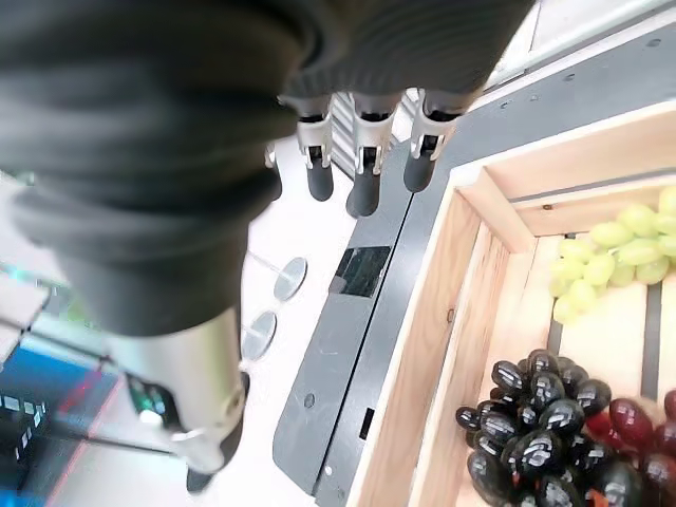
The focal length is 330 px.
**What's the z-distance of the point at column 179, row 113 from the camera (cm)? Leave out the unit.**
4.5

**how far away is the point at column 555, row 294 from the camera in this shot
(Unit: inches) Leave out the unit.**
13.7

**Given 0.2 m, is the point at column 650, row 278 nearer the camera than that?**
no

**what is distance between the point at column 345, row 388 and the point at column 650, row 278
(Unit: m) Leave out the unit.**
0.421

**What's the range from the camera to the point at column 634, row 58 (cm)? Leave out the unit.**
48.4

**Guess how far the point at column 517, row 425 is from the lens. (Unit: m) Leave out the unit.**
0.263

